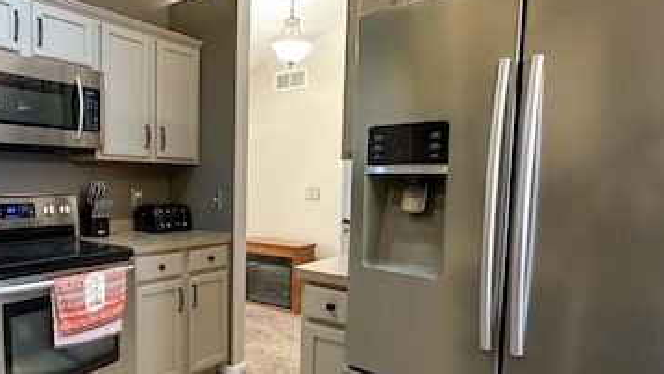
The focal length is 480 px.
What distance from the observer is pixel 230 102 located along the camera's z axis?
3182 mm

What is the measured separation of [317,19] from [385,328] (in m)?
4.00

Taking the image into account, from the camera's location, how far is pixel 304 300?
2.00 meters

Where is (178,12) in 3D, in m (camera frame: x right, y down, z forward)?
(-1.13, -1.26, 3.41)

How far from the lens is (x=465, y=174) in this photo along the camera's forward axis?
53.7 inches

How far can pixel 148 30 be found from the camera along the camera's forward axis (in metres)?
2.94

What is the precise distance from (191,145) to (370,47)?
2023mm

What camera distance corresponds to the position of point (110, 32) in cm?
271

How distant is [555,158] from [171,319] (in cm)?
222

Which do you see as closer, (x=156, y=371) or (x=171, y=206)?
(x=156, y=371)

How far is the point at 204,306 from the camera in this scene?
291cm

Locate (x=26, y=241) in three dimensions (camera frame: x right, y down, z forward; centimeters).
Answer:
(-170, 30, 241)

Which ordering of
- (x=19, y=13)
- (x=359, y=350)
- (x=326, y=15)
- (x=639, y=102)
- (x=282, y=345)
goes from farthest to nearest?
(x=326, y=15), (x=282, y=345), (x=19, y=13), (x=359, y=350), (x=639, y=102)

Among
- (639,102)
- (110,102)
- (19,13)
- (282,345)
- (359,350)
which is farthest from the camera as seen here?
(282,345)

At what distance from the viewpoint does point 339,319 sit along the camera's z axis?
191 centimetres

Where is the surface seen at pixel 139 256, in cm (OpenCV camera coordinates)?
(-106, 38, 248)

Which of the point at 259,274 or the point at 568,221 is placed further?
the point at 259,274

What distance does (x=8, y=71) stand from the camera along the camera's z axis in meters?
2.16

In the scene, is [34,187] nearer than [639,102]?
No

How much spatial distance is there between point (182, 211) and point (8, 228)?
44.4 inches

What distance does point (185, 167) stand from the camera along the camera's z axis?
335cm

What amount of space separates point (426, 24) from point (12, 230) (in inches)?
90.4

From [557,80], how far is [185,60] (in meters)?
2.54
